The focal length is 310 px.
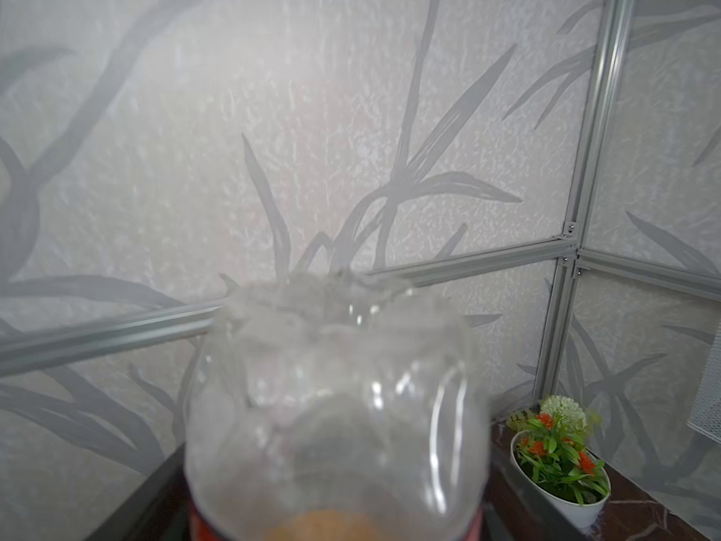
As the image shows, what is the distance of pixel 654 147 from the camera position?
574 millimetres

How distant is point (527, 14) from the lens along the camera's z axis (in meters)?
0.521

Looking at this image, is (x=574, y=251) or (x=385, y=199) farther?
(x=574, y=251)

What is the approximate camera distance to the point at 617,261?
2.050 ft

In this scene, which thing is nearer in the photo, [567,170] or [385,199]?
[385,199]

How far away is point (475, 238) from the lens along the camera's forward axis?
607mm

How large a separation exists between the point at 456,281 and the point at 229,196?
42.9 cm

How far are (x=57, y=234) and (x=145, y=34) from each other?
0.739 feet

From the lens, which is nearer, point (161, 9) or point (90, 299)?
point (161, 9)

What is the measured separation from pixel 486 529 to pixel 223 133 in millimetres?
414

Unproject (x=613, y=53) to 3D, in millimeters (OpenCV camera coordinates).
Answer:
(442, -358, 588)

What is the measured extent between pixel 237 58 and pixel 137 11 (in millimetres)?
103

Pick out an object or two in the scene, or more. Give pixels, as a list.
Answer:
- clear plastic bottle (335,402)

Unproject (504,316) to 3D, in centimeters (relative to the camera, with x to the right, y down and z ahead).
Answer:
(30.6, 9.1, 70.4)

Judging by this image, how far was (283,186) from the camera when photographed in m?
0.422

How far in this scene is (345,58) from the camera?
41.4cm

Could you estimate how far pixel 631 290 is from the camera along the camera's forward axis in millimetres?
637

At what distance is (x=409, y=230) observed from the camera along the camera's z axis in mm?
536
